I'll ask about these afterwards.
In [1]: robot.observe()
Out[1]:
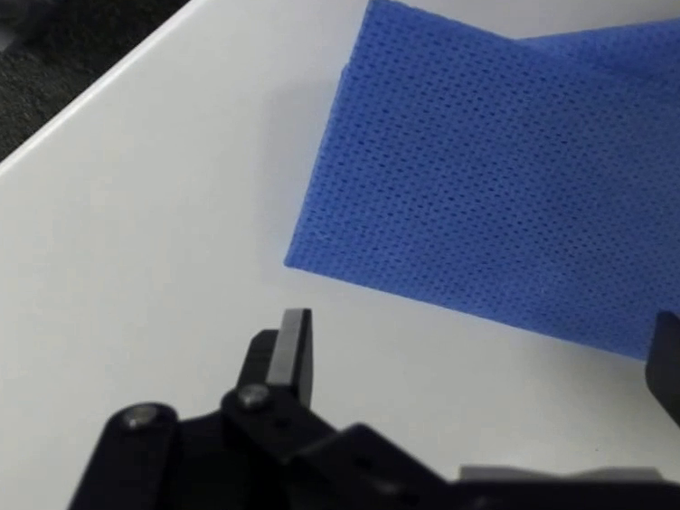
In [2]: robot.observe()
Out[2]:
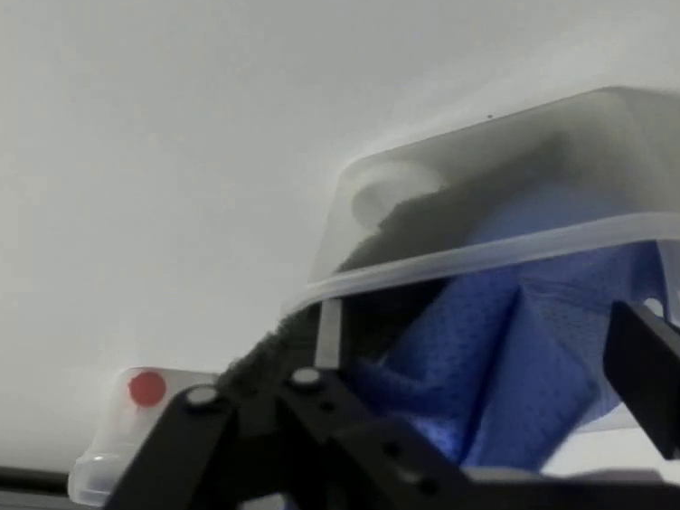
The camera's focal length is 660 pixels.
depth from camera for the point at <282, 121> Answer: Approximately 199 mm
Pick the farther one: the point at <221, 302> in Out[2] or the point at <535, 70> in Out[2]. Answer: The point at <221, 302> in Out[2]
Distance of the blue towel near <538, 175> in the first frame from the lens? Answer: Approximately 253 mm
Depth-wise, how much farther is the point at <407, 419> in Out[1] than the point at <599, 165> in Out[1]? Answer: Approximately 51 mm
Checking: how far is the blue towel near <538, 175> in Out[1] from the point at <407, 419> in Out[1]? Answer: Approximately 126 mm
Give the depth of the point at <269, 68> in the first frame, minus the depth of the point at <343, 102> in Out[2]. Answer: 51 mm
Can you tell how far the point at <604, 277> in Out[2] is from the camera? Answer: Approximately 175 mm
